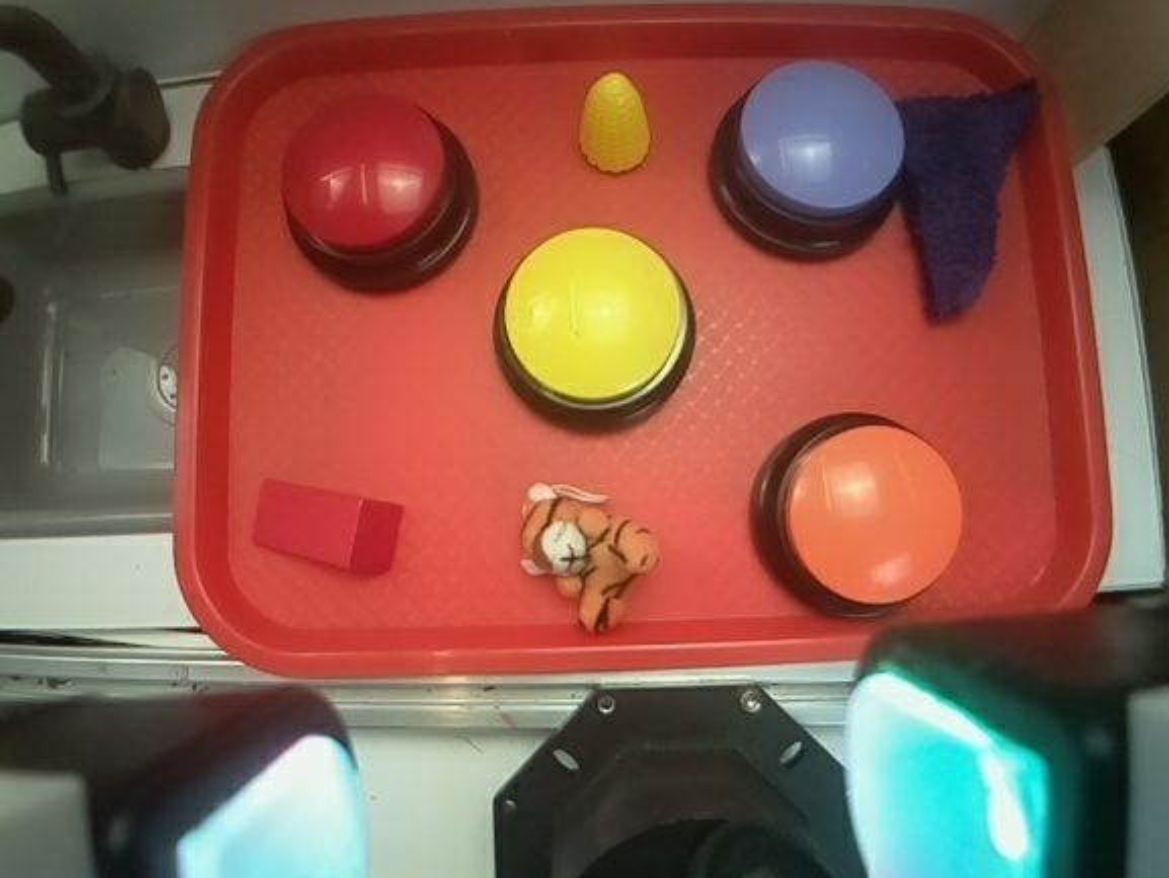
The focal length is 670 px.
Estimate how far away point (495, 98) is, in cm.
31.8
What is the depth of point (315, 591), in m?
0.295
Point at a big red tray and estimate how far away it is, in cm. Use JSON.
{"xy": [408, 400], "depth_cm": 30.4}
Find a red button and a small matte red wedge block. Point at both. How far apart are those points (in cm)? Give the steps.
Red button: at (369, 177), depth: about 27.9 cm
Small matte red wedge block: at (327, 526), depth: about 28.2 cm
Gap in the image plane: about 15.0 cm
Depth gap = 28.2 - 27.9 = 0.3 cm
Straight-line distance = sqrt(gap in the image plane^2 + depth gap^2) = sqrt(15.0^2 + 0.3^2) = 15.0 cm
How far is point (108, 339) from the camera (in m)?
0.309
